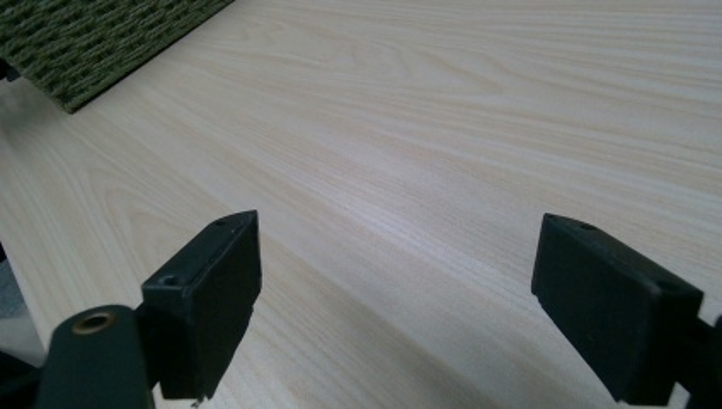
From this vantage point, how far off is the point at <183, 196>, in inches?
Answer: Maybe 8.6 in.
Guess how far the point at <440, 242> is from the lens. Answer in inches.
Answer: Depth: 6.0 in.
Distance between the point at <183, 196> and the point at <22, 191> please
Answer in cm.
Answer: Best guess: 16.2 cm.
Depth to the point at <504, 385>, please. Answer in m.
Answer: Roughly 0.115 m.
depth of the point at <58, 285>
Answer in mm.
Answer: Looks like 203 mm.
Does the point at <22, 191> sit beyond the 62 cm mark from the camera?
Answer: No
